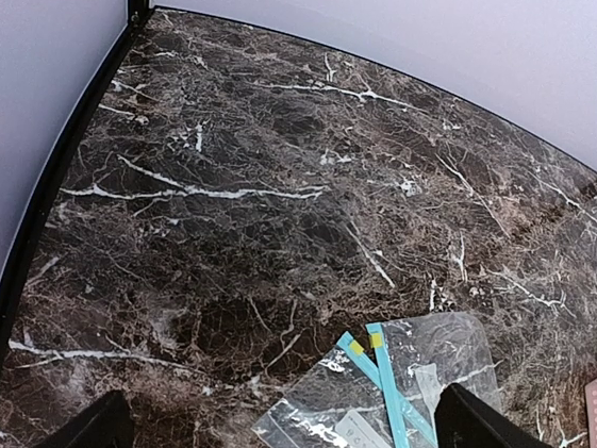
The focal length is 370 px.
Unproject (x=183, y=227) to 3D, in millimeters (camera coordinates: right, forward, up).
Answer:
(-111, 342, -3)

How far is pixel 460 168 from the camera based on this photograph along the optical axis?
0.513 meters

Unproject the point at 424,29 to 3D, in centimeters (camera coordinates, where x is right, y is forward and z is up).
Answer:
(21.2, 52.1, 31.9)

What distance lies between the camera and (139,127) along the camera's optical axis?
0.376 meters

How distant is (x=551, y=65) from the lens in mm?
532

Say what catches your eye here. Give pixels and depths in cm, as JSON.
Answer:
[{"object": "bags", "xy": [397, 395], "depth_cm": 33.3}]

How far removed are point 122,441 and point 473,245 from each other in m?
0.468

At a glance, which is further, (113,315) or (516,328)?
(516,328)

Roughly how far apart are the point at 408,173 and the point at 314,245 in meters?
0.181

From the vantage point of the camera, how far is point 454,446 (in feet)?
0.273

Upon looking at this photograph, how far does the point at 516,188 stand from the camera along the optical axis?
1.801 feet

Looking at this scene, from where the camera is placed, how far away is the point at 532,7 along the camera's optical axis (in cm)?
44.2

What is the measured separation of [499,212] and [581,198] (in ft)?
1.117

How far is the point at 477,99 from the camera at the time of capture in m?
0.623

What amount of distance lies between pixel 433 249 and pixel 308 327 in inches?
7.57

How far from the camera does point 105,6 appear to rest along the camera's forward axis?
401mm

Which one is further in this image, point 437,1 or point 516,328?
point 437,1
